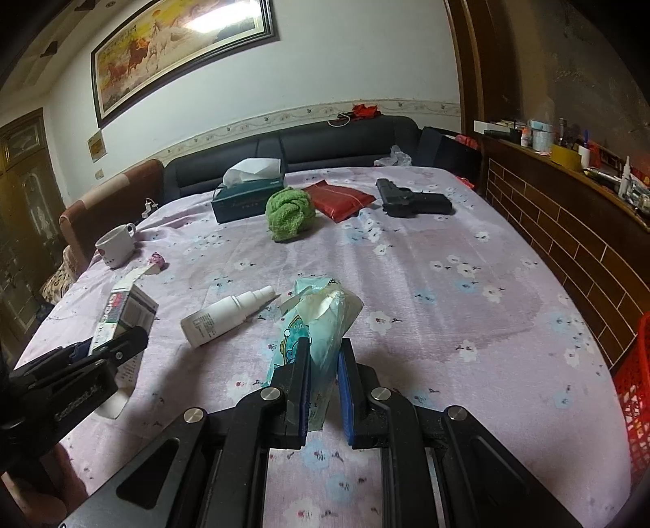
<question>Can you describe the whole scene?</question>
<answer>A round table with a floral cloth stands in a room, holding a mug, a tissue box, a white bottle, a packet and several other small items. Black gripper jaws reach in from the bottom of the view. Behind the table are a dark sofa and a framed picture on a pale wall.</answer>
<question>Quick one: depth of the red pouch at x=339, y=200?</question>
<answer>Roughly 40.6 cm</answer>
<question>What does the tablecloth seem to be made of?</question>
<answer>It seems to be made of fabric.</answer>
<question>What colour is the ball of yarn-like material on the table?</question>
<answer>Green</answer>
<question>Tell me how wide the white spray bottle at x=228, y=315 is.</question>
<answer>Roughly 3.0 cm</answer>
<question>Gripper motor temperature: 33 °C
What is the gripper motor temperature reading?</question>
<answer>The gripper motor temperature is 33 °C.</answer>
